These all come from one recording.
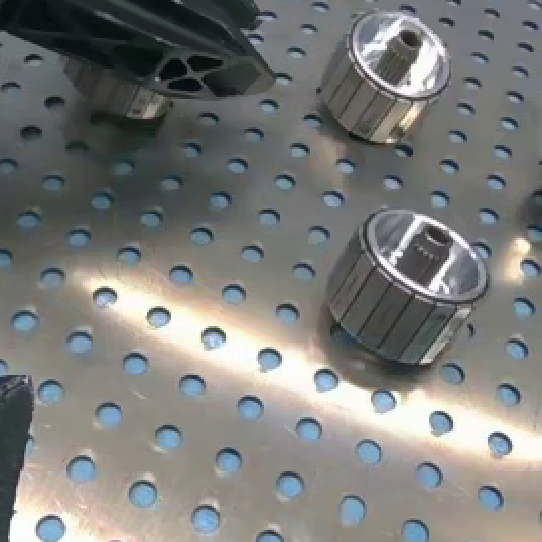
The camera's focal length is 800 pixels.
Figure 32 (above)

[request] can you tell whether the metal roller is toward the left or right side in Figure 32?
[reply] right
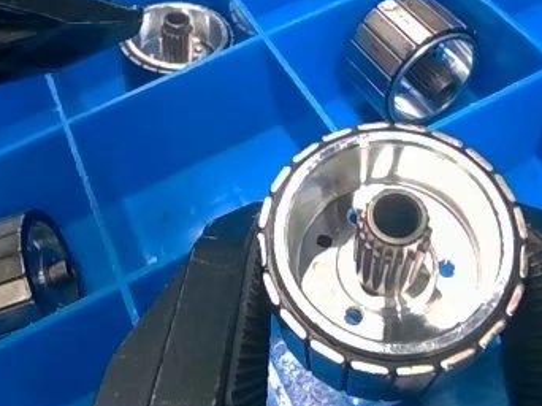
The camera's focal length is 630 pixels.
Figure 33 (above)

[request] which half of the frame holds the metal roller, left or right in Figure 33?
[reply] right
